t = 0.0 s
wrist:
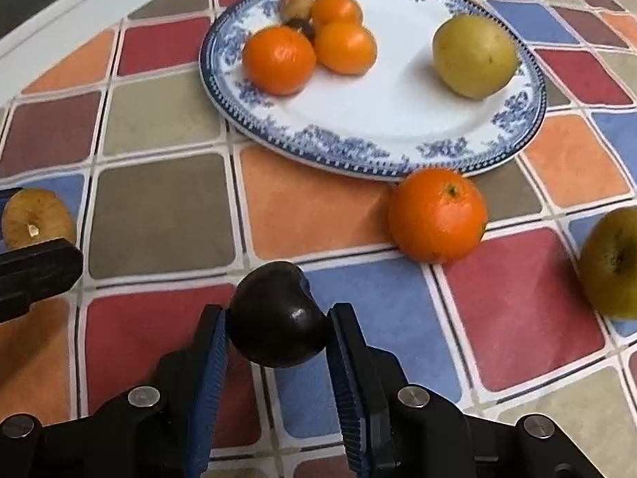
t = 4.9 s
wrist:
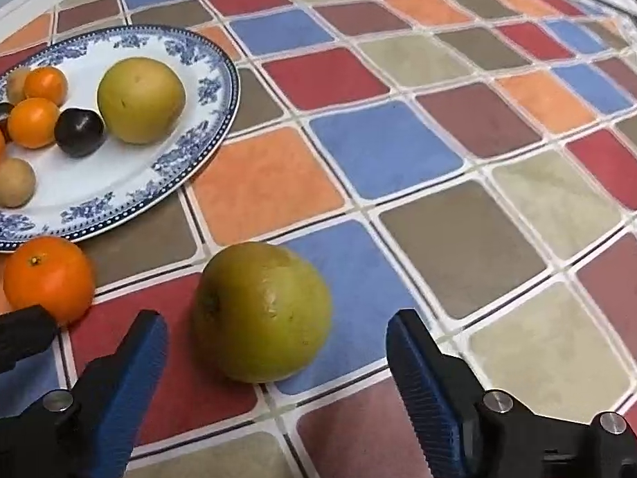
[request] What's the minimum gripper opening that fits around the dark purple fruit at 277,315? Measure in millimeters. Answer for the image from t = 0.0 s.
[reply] 25 millimetres
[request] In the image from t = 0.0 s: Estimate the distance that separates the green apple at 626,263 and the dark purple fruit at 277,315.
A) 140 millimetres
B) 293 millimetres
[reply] A
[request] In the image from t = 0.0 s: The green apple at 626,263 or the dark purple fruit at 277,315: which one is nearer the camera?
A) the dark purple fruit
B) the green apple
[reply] A
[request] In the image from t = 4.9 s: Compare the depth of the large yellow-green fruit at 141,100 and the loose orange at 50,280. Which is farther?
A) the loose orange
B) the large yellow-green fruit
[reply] B
